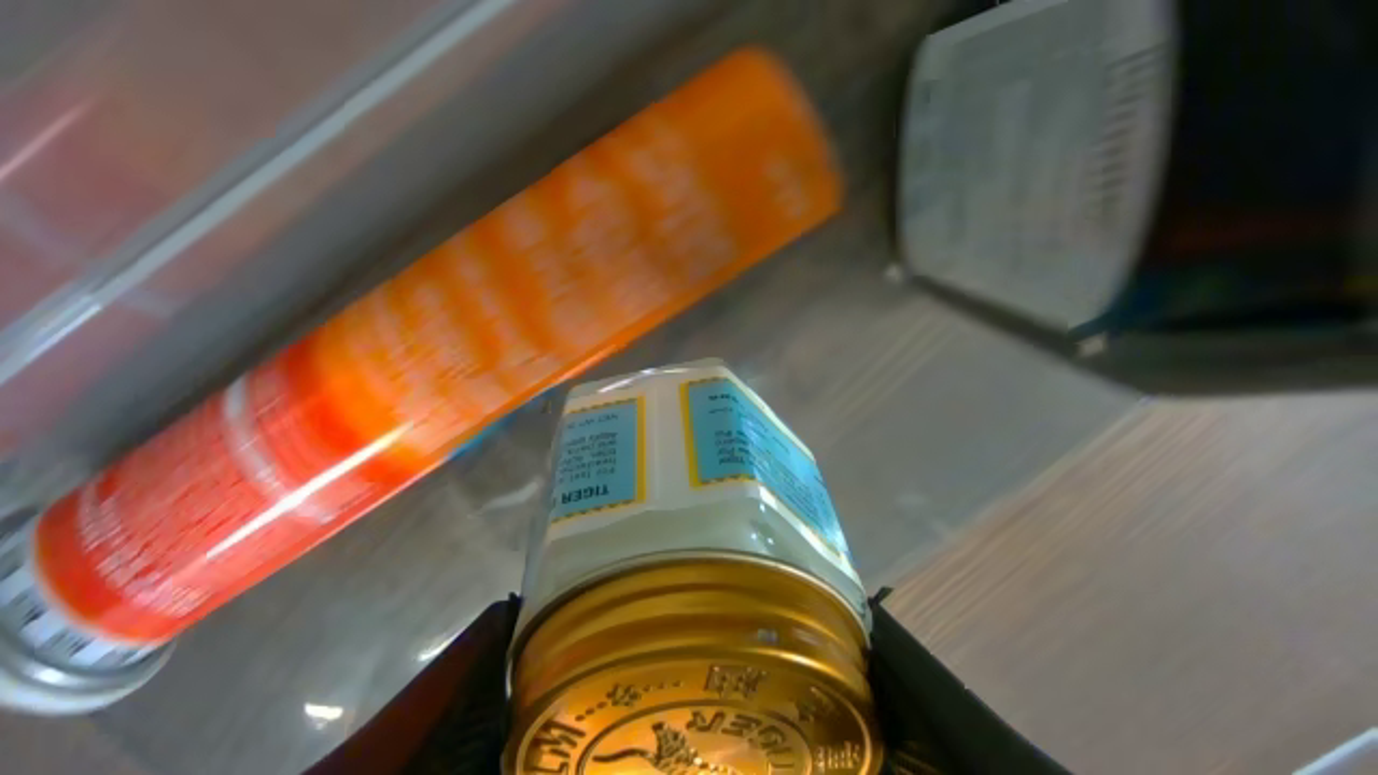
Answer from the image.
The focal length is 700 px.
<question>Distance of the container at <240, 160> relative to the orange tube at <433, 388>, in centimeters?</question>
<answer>Straight line: 5.7 cm.</answer>
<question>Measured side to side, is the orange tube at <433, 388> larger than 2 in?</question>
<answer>No</answer>
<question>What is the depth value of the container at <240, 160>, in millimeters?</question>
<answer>The camera is 114 mm from the container at <240, 160>.</answer>
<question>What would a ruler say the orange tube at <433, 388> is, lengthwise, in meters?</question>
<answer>0.129 m end to end.</answer>
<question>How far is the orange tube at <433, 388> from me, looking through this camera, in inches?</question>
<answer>About 3.8 in.</answer>
